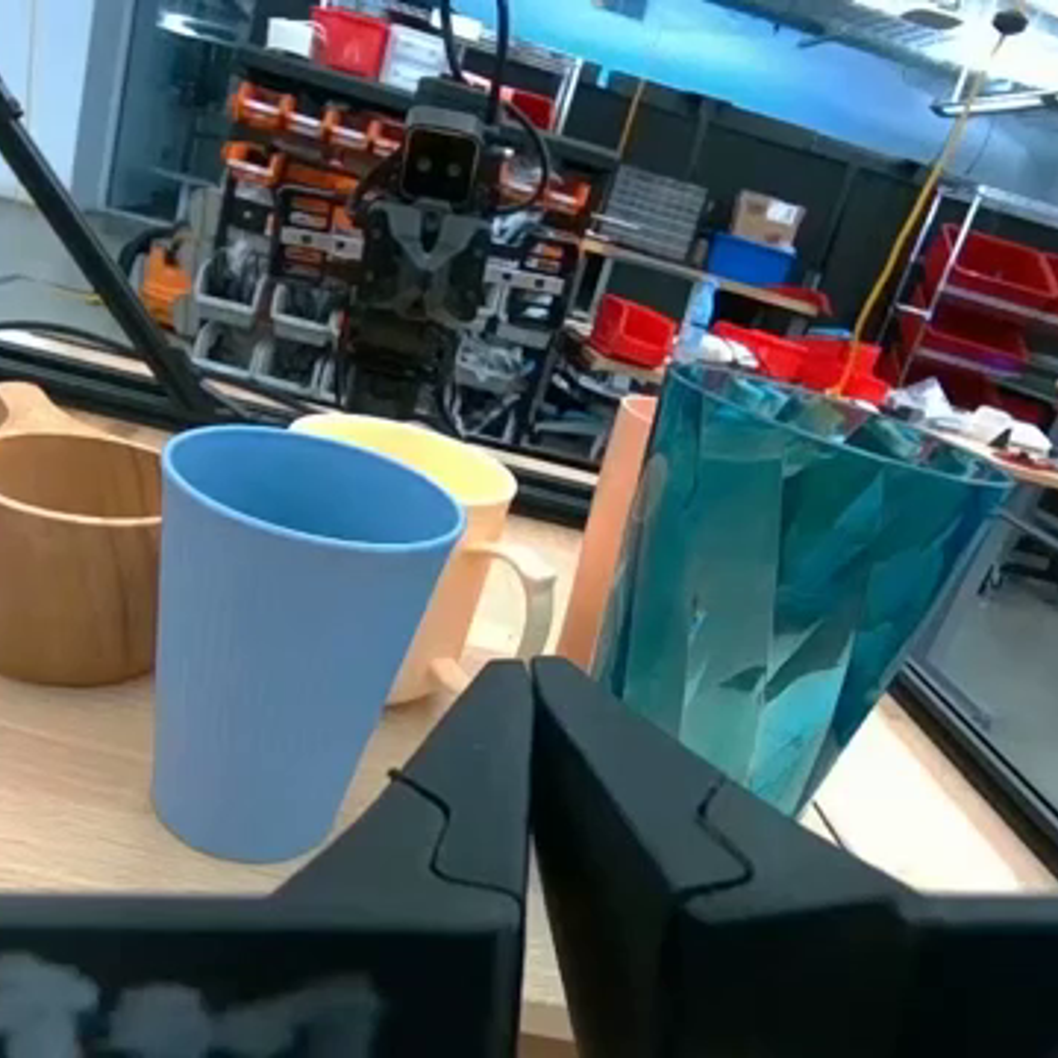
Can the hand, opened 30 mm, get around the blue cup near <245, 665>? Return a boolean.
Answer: False
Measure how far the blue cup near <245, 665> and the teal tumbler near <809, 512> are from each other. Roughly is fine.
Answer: Roughly 139 mm.
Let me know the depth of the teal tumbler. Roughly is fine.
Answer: Roughly 217 mm.
